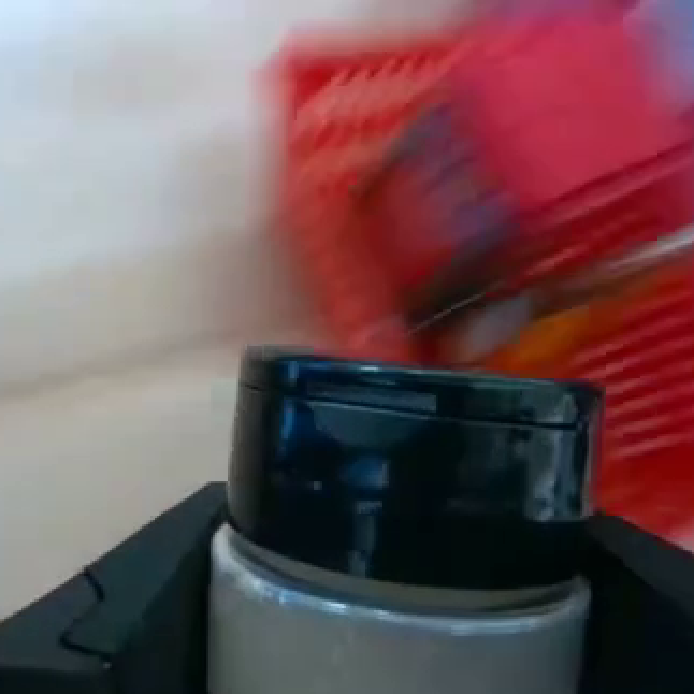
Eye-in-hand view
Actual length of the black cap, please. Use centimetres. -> 4.1 cm.
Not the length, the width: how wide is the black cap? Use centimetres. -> 2.2 cm.
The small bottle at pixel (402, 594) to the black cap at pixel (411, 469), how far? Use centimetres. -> 1.3 cm.
